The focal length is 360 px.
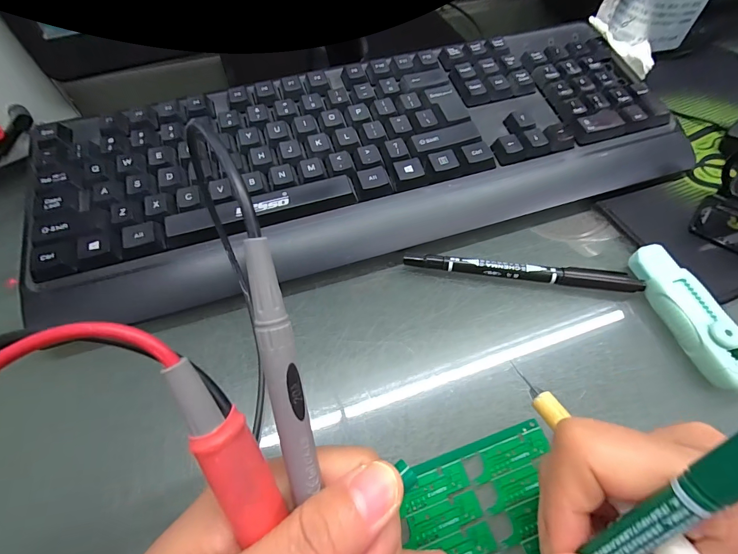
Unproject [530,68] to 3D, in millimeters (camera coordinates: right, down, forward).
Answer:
(124, -158, 280)

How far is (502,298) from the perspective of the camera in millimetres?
218

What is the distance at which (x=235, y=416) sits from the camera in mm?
98

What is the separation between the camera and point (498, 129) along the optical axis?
0.261m

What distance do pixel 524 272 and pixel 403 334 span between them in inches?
3.25

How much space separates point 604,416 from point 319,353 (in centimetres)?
15.3

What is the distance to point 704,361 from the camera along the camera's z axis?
0.600ft

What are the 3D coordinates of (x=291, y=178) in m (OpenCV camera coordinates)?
(-0.048, -0.061, 0.233)

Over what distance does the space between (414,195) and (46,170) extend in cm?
22.9

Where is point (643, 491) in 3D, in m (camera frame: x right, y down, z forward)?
(0.079, 0.061, 0.099)

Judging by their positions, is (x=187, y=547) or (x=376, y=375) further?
(x=376, y=375)

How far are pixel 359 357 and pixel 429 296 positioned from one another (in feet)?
0.187

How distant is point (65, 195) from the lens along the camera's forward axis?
22.8 centimetres

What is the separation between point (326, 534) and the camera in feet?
0.308

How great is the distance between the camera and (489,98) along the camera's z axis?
10.61 inches

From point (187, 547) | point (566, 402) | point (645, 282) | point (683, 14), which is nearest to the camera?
point (187, 547)

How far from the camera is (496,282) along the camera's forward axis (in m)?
0.224

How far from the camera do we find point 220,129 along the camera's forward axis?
9.86 inches

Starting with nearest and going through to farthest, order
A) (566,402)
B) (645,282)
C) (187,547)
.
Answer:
(187,547), (566,402), (645,282)

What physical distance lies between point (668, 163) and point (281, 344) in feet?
0.993

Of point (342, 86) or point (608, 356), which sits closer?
point (608, 356)

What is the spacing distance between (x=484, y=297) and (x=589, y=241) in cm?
8.8

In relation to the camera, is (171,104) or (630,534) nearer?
(630,534)
